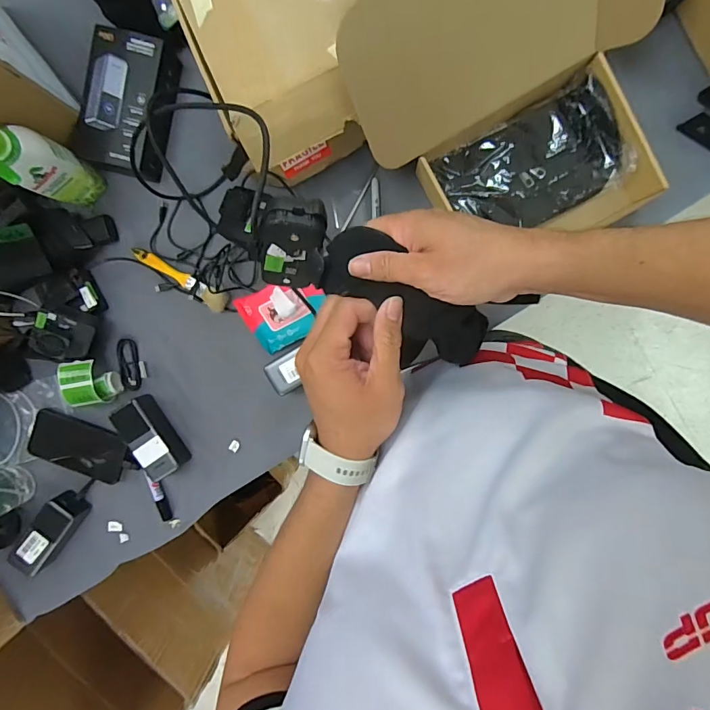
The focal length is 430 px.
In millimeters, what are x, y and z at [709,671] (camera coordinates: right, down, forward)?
(120, 107, 145)

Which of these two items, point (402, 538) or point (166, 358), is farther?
point (166, 358)

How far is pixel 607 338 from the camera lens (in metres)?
1.397

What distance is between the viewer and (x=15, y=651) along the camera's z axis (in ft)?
3.186

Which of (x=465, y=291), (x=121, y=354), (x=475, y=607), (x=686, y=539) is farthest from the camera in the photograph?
(x=121, y=354)

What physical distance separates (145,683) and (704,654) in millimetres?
1398

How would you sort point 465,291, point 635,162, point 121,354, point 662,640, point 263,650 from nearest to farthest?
point 662,640, point 465,291, point 263,650, point 635,162, point 121,354

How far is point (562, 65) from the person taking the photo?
0.562 m

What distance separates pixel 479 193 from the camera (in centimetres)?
62.1

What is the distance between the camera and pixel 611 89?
1.831 ft

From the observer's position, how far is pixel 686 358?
136.7 centimetres

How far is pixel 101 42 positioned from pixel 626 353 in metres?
1.528

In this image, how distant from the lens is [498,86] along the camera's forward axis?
0.561 meters

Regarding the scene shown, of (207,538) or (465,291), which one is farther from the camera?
(207,538)

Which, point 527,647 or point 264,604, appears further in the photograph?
point 264,604

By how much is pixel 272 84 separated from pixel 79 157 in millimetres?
334

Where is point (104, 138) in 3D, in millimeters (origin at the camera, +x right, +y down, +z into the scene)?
(-354, -305, 605)

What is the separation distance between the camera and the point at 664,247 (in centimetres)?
26.6

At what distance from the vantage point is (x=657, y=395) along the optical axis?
4.473ft

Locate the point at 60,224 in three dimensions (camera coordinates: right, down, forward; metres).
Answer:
(-0.435, -0.192, 0.633)

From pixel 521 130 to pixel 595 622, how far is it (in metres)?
0.636

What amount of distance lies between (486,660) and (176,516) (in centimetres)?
64.7

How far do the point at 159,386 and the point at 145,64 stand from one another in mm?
466
